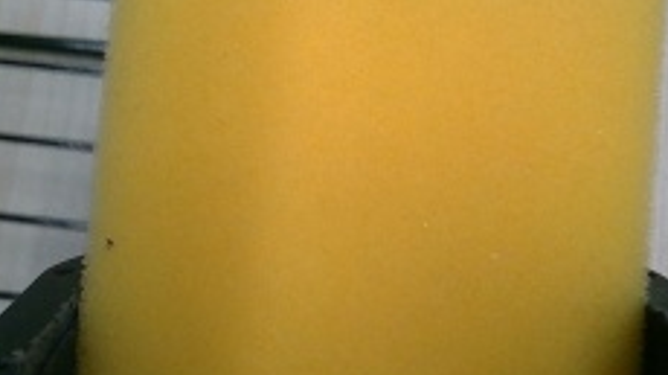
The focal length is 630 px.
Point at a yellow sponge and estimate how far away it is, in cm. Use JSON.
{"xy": [361, 312], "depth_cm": 7.1}
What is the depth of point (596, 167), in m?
0.07
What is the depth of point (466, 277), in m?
0.07
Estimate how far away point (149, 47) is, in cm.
7.0
